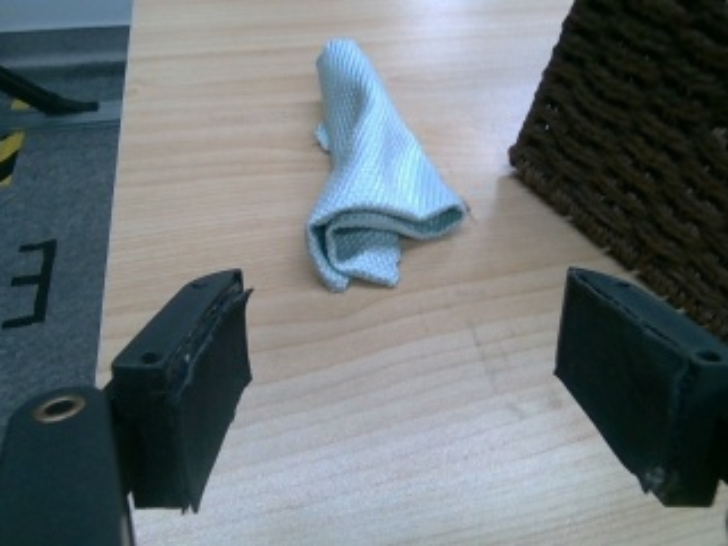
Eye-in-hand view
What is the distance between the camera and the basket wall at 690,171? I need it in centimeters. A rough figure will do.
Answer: approximately 19 cm
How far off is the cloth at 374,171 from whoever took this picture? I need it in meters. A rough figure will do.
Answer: approximately 0.20 m
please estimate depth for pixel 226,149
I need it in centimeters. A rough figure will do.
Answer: approximately 26 cm
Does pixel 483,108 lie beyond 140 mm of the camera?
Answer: yep
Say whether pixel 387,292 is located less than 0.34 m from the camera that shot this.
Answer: yep
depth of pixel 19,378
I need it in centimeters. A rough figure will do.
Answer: approximately 80 cm
